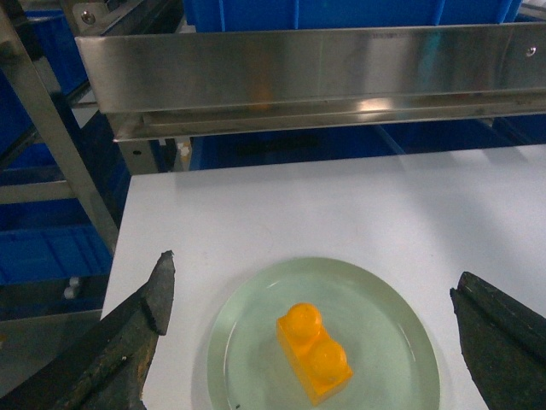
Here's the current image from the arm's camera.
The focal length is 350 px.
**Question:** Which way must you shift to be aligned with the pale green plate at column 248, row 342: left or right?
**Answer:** left

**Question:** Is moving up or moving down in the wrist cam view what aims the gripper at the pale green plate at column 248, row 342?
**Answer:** down

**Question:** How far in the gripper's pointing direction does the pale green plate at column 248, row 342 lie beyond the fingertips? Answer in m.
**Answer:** roughly 0.117 m

